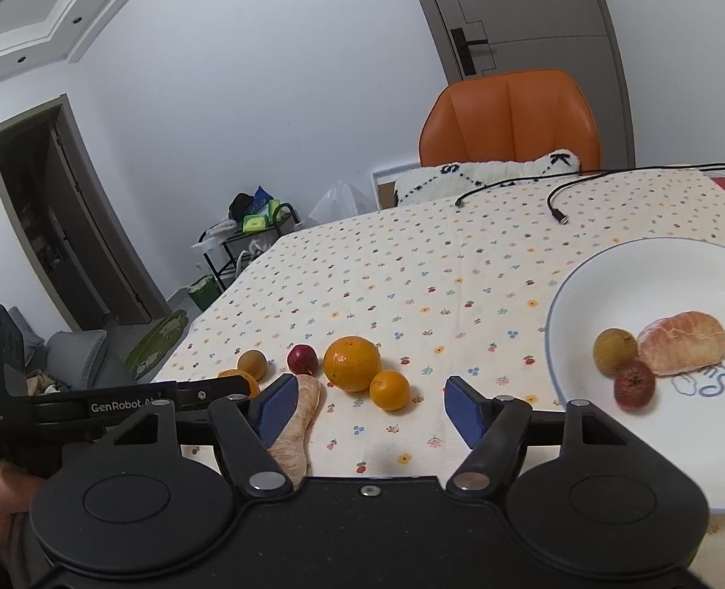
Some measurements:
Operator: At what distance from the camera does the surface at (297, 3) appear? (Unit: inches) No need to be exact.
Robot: 50 inches.
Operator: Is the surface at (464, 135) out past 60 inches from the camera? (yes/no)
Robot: No.
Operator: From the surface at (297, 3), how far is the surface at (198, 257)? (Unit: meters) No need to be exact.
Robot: 1.63 meters.
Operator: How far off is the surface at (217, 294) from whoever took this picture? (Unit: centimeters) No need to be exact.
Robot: 213 centimeters.
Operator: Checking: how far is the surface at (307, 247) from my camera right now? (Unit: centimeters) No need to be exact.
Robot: 51 centimeters.
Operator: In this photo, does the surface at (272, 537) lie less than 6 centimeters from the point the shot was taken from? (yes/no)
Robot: Yes.
